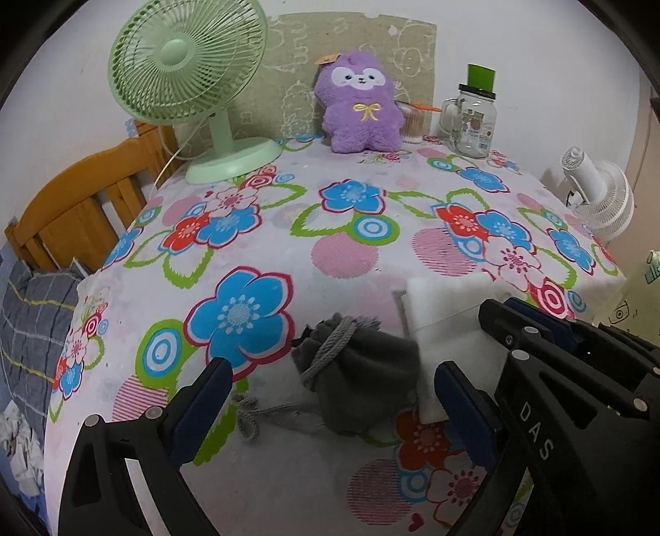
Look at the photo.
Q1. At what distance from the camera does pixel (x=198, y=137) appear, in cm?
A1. Around 41.6 cm.

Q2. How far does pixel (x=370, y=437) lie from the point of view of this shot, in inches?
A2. 4.5 in.

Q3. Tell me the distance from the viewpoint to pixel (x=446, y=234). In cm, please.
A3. The camera is 21.8 cm from pixel (x=446, y=234).

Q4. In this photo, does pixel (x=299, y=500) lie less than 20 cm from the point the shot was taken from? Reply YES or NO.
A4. YES

